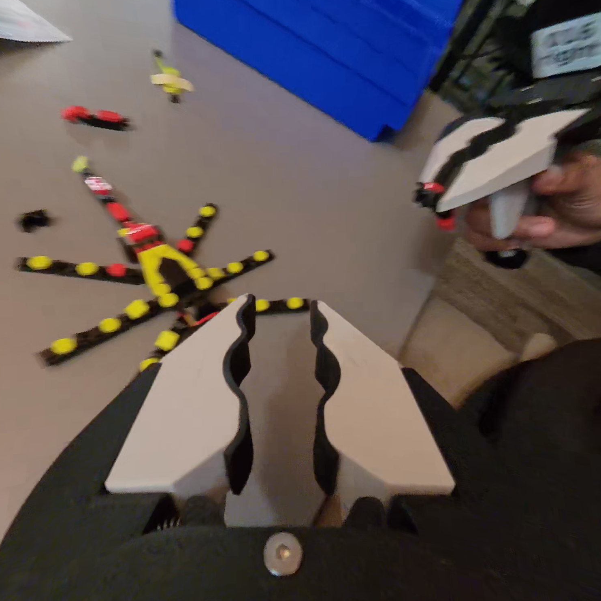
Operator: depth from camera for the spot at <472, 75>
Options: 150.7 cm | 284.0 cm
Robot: 284.0 cm
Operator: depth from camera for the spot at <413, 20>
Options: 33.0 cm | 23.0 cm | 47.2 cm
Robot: 47.2 cm
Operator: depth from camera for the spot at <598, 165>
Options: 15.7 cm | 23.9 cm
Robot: 23.9 cm
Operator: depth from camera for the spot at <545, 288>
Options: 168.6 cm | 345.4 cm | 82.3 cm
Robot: 168.6 cm
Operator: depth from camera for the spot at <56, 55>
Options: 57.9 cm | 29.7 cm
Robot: 29.7 cm
